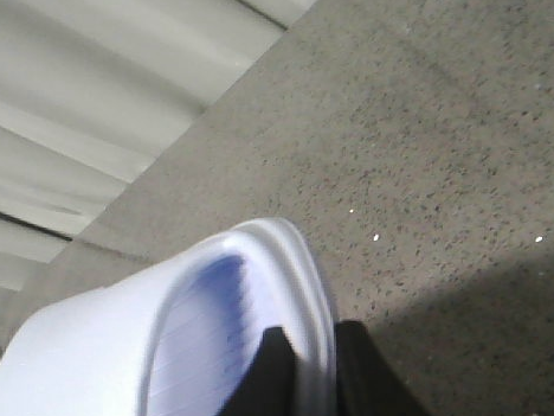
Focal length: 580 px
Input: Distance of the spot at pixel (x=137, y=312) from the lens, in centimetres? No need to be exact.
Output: ~15 centimeters.
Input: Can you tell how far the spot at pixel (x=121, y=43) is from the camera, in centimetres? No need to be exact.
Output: ~69 centimeters.
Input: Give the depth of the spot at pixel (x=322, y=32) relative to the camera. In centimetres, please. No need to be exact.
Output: ~55 centimeters.
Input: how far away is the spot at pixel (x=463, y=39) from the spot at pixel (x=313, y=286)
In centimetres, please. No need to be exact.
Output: ~32 centimeters.
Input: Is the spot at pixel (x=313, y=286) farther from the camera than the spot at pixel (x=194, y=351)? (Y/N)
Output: N.
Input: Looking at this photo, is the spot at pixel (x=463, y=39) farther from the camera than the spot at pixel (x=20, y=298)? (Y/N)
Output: N.
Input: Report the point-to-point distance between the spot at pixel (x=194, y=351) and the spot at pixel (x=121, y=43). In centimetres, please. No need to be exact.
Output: ~59 centimeters.
